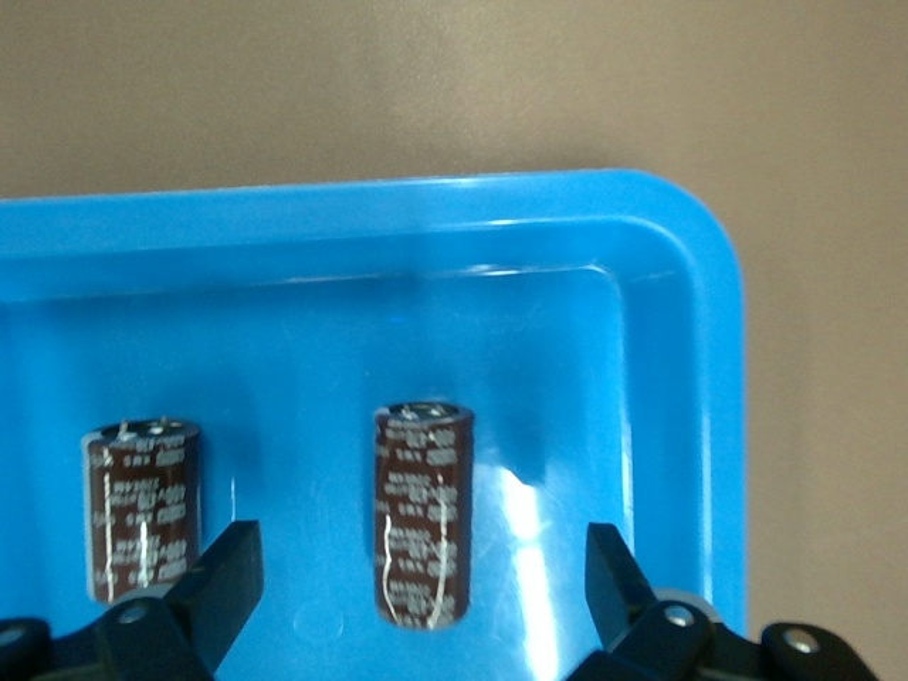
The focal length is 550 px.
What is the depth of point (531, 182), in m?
0.14
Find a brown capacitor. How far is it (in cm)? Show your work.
Location: (423, 439)
Endpoints: (374, 514), (470, 516)
Size in pixels = sqrt((470 - 374)^2 + (516 - 514)^2) = 96 px
Physical size ≈ 2.7 cm
Depth = focal length * physical size / size in pixels = 550 * 2.7 / 96 = 15.5 cm
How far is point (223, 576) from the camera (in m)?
0.13
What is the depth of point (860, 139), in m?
0.18
